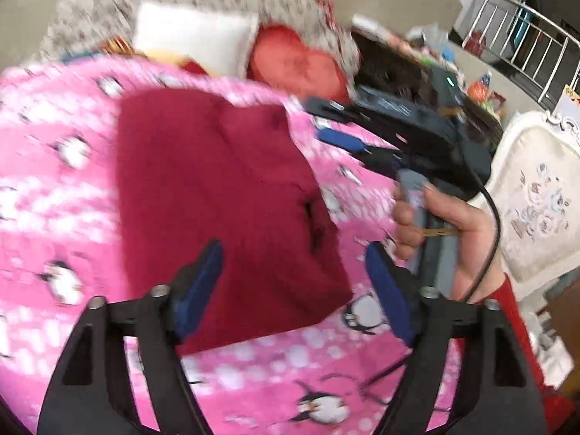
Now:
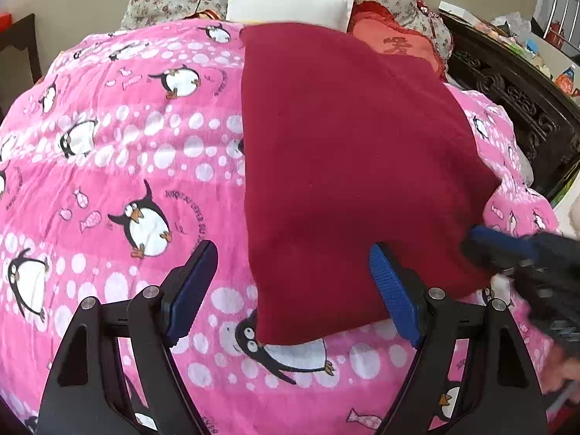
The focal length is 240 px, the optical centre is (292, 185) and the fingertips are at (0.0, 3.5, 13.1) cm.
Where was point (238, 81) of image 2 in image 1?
[116, 151]
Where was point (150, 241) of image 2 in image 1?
[67, 293]
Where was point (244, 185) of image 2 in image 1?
[125, 245]
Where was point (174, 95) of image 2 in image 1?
[67, 166]
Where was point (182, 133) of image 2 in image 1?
[76, 202]
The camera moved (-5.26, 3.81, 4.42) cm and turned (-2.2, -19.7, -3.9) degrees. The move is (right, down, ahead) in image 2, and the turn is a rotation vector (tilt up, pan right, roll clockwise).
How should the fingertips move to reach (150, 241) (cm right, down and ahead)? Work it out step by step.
Same point in image 1: (67, 293)
Lens distortion: too large to triangulate
Depth by eye: about 13.7 cm
Right of the camera: about -9.5 cm
Down from the camera: about 3.7 cm
Offset = (right, down, depth) - fingertips = (-9.5, 3.7, 13.7) - (0.0, 3.5, 13.1) = (-9.5, 0.2, 0.6) cm
Would closing now pinch that exact spot? no
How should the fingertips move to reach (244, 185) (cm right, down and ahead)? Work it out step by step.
Same point in image 1: (125, 245)
Lens distortion: too large to triangulate
Depth by eye: about 17.5 cm
Right of the camera = (x - centre x) * depth / focal length = (244 - 292) * 17.5 / 240 = -3.5 cm
Down from the camera = (y - centre y) * depth / focal length = (185 - 185) * 17.5 / 240 = 0.0 cm
Offset = (right, down, depth) - fingertips = (-3.5, 0.0, 17.5) - (0.0, 3.5, 13.1) = (-3.5, -3.5, 4.4) cm
Would closing now pinch that exact spot? no
